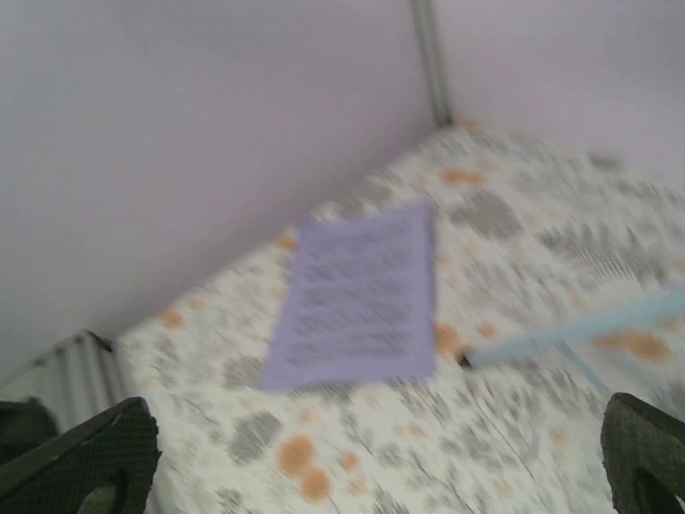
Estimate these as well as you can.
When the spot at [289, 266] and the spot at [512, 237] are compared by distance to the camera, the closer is the spot at [512, 237].
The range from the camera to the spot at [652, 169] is 596mm.
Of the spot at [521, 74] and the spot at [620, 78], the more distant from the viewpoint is the spot at [521, 74].
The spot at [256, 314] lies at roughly 640mm from the camera.
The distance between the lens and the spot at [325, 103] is 765mm.
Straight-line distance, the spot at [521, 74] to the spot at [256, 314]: 541mm.
